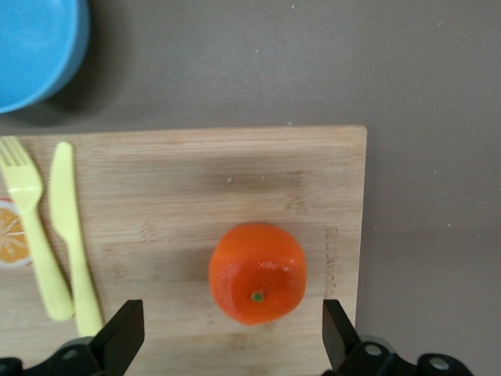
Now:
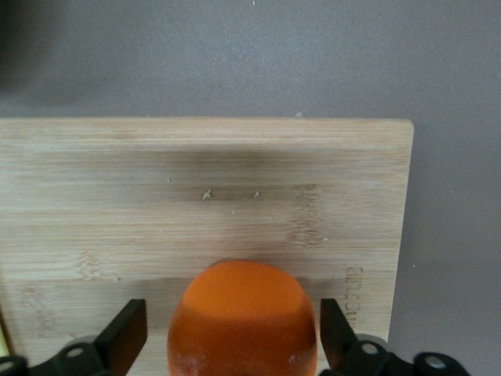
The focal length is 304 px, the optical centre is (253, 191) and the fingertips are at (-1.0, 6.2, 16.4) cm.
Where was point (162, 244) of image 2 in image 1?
[199, 214]
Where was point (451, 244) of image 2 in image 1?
[400, 210]
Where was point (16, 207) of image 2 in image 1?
[100, 192]
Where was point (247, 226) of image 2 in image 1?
[257, 201]
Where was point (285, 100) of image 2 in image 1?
[280, 114]
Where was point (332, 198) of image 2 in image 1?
[314, 180]
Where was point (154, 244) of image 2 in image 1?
[194, 215]
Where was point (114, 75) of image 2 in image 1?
[164, 101]
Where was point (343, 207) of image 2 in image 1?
[321, 185]
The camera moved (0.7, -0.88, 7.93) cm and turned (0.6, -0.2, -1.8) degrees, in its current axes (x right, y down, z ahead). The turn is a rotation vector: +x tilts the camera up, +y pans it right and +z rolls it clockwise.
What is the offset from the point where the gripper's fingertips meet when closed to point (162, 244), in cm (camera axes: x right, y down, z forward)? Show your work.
Same point in image 1: (199, 214)
Lens distortion: small
Corrected for the turn = (199, 214) rotated by (-0.6, 0.2, 1.8) degrees = (199, 215)
Parallax in x = 199 - 162 = 37 px
Pixels from centre = 199 - 253 = -54 px
Depth = (focal length * move right - pixels from centre * move ahead) / parallax = (304 * 0.7 - (-54) * 7.93) / 37 = (212.8 - (-428.22)) / 37 = 641.02 / 37 = 17.3 cm
Right of the camera = (x - centre x) * depth / focal length = (162 - 253) * 17.3 / 304 = -5.2 cm
Down from the camera = (y - centre y) * depth / focal length = (244 - 191) * 17.3 / 304 = 3.0 cm
Offset = (right, down, depth) - fingertips = (-5.2, 3.0, 17.3) - (-1.0, 6.2, 16.4) = (-4.2, -3.2, 0.9) cm
Between the fingers? no
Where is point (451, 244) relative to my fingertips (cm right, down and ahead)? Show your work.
Same point in image 1: (400, 210)
Lens distortion: small
Corrected for the turn = (400, 210) rotated by (-0.6, 0.2, 1.8) degrees = (401, 218)
Parallax in x = 401 - 451 = -50 px
Pixels from centre = 401 - 253 = 148 px
Depth = (focal length * move right - pixels from centre * move ahead) / parallax = (304 * 0.7 - 148 * 7.93) / (-50) = (212.8 - 1173.64) / (-50) = -960.84 / (-50) = 19.2 cm
Right of the camera ~ 12.7 cm
Down from the camera ~ 3.3 cm
Offset = (right, down, depth) - fingertips = (12.7, 3.3, 19.2) - (-1.0, 6.2, 16.4) = (13.7, -2.9, 2.8) cm
Between the fingers? no
